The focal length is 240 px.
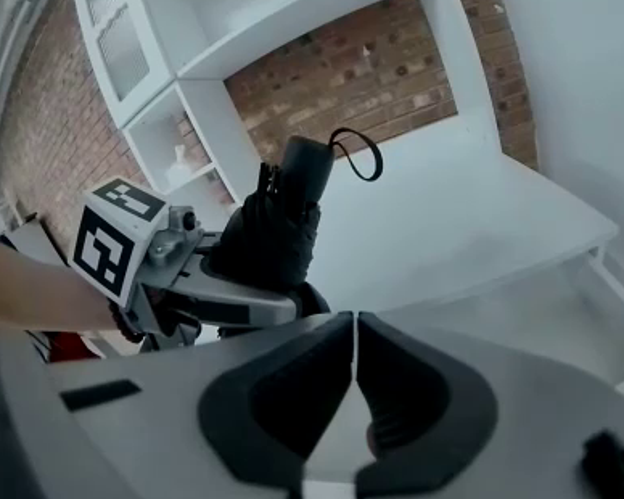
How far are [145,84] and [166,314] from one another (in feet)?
2.249

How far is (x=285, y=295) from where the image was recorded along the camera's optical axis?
0.201 meters

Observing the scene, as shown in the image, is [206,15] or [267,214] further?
[206,15]

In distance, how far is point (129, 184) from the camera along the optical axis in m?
0.192

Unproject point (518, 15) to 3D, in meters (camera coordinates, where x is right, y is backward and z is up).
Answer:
(0.624, -0.351, 0.697)

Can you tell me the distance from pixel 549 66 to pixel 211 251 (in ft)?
3.084

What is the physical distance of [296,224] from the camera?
0.621 ft

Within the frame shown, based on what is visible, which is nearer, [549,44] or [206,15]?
[549,44]

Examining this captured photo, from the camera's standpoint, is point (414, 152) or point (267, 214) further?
point (414, 152)

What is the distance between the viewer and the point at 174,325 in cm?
20.3

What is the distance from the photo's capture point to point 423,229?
0.392m

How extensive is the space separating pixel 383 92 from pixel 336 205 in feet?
1.432

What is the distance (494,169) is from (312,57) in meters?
0.677

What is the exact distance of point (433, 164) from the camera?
1.817 ft

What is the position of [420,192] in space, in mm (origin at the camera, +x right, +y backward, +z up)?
(239, -489, 121)

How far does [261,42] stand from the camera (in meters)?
0.518

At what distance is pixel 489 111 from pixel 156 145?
1.005 metres

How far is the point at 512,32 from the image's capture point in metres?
0.429

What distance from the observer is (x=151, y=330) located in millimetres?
188

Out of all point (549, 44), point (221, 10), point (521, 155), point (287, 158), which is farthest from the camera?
point (521, 155)

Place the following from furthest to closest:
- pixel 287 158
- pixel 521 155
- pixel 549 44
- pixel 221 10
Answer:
pixel 521 155
pixel 221 10
pixel 549 44
pixel 287 158

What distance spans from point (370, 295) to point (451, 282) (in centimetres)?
11.3

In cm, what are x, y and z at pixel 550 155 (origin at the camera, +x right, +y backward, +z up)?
(84.4, -56.5, 29.4)
